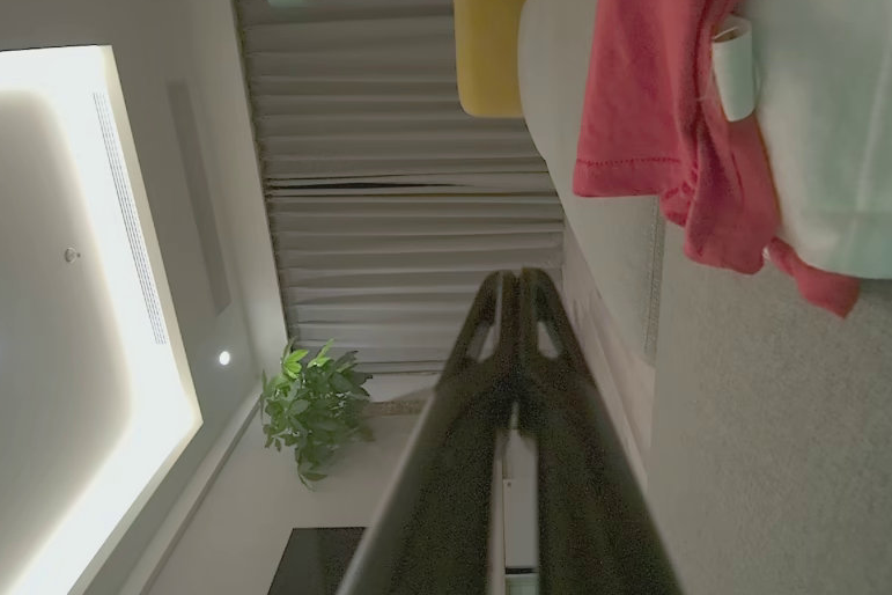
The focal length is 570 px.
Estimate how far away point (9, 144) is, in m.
2.06
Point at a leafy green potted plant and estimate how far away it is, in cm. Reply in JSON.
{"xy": [316, 405], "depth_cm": 357.8}
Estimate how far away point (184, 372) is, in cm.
308.4
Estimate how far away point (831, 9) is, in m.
0.15
